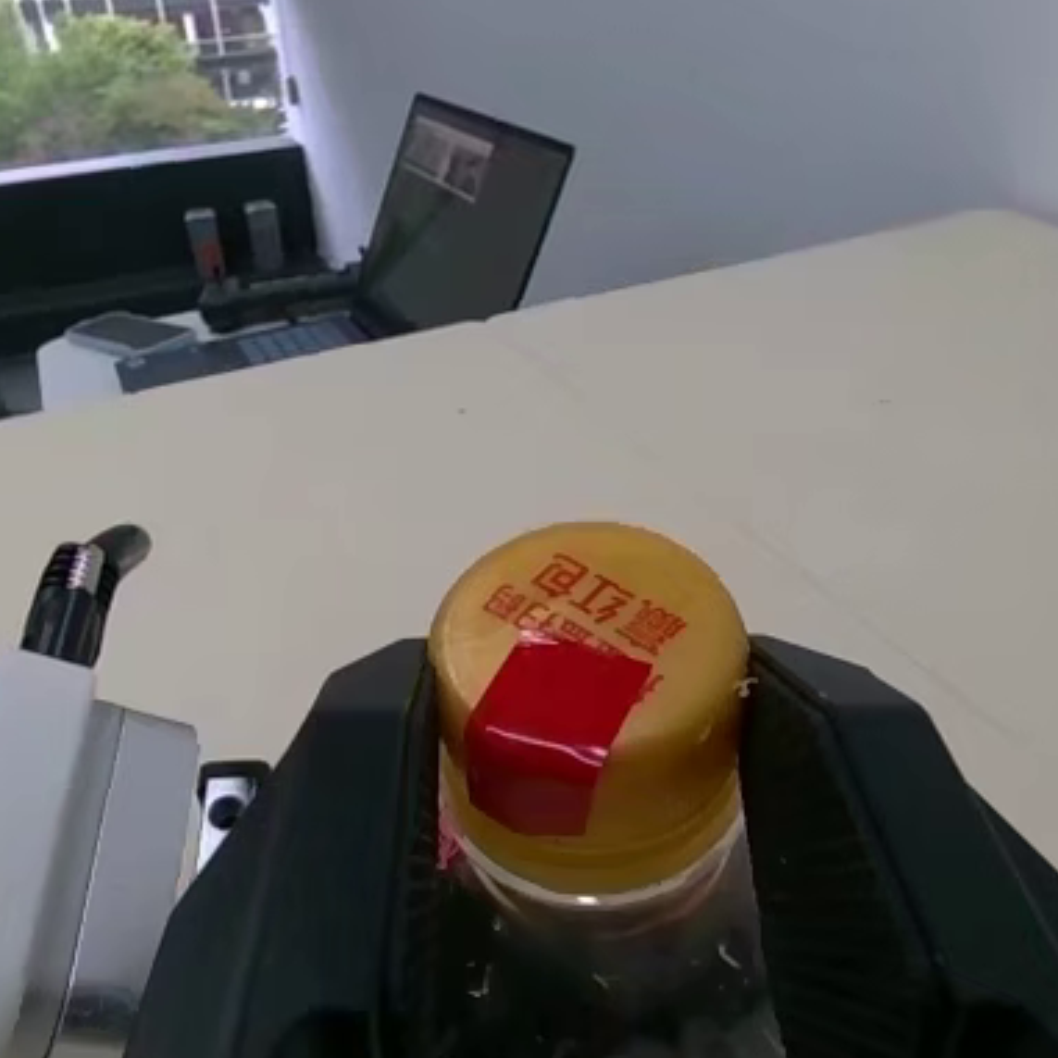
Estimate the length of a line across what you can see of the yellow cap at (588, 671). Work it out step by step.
Actual span ≈ 3.3 cm
Edges: (588, 523), (588, 892)
Span in pixels = 892 − 523 = 369 px
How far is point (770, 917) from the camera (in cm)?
8.6
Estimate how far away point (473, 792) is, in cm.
9.2
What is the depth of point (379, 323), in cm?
95.7
